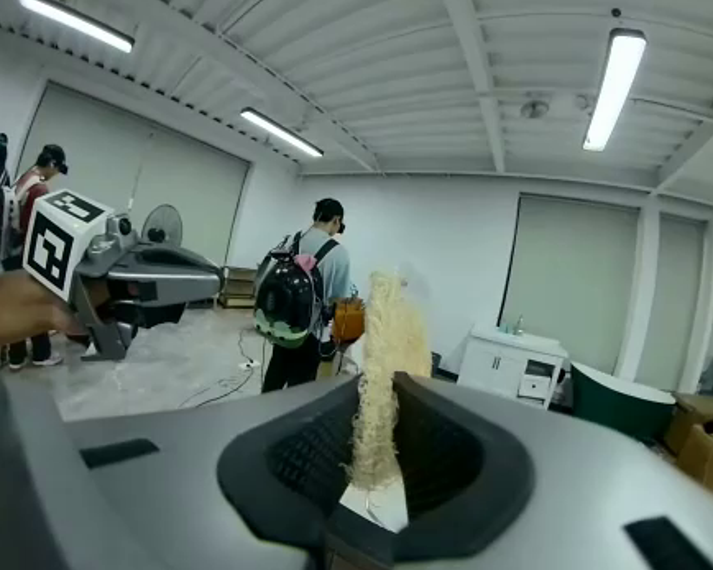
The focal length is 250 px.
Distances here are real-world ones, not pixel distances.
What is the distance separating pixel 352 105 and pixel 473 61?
1558mm

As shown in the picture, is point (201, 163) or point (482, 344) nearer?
point (482, 344)

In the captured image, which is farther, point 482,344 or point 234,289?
point 234,289

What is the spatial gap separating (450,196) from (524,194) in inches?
39.67

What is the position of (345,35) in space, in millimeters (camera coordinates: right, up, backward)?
(-141, 1860, -1342)

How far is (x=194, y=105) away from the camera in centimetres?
280.8

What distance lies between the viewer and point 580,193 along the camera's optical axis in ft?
7.238

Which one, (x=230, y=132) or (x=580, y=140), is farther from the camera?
(x=230, y=132)

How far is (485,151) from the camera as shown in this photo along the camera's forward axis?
2.549 meters

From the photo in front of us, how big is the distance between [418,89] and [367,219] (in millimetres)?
2214

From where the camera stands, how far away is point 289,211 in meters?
4.885

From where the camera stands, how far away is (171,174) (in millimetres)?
3235

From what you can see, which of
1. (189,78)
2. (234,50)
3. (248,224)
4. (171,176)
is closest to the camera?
(234,50)

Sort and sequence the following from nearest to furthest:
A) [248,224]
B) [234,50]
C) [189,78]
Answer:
[234,50] < [189,78] < [248,224]

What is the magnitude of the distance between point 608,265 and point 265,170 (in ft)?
18.214

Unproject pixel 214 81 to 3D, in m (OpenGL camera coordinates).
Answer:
(-1.746, 2.294, -2.172)

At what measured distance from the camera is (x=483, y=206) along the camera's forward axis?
9.544 ft

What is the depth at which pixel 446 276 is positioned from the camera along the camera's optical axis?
3168mm

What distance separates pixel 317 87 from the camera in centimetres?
210.4

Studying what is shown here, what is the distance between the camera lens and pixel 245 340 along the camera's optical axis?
308.6 centimetres

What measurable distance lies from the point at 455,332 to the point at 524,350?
0.994 meters

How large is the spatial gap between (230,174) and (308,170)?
145.4 centimetres

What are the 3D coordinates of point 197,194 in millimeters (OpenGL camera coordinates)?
(-2669, 1424, -3663)
